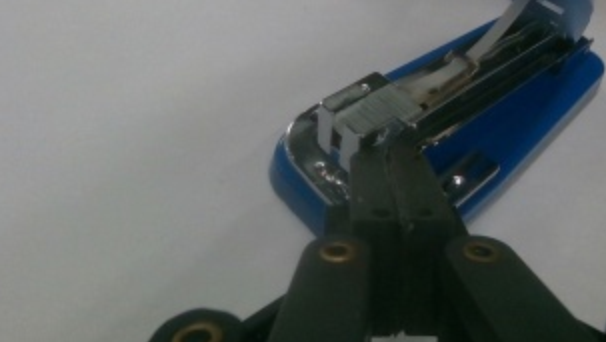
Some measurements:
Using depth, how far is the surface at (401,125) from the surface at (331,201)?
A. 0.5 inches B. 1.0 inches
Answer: B
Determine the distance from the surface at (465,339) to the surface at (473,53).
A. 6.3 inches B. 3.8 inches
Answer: B
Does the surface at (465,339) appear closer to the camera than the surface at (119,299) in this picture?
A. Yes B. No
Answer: A
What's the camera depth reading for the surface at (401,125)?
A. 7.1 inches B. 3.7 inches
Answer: B
